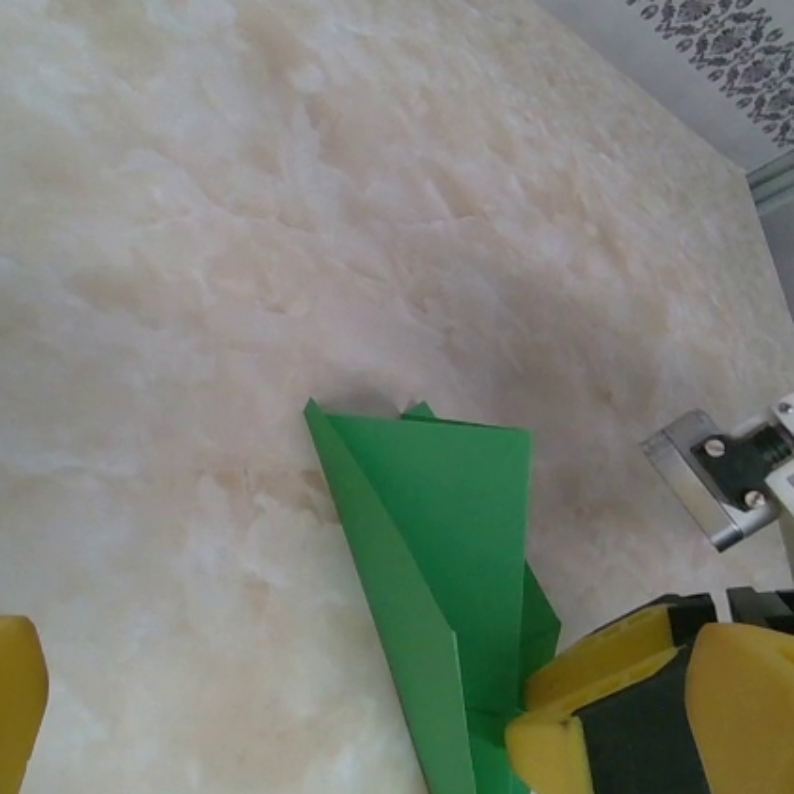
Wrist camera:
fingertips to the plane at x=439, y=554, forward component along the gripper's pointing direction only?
The along-axis distance from the fingertips to the plane at x=439, y=554 works out to 0.142 m.
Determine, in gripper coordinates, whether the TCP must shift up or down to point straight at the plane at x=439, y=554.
In the gripper frame, pointing straight at the plane at x=439, y=554 requires the gripper to move down.
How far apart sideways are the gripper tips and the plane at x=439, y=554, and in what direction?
To be in line with the plane at x=439, y=554, the fingertips should slide 0.026 m right.
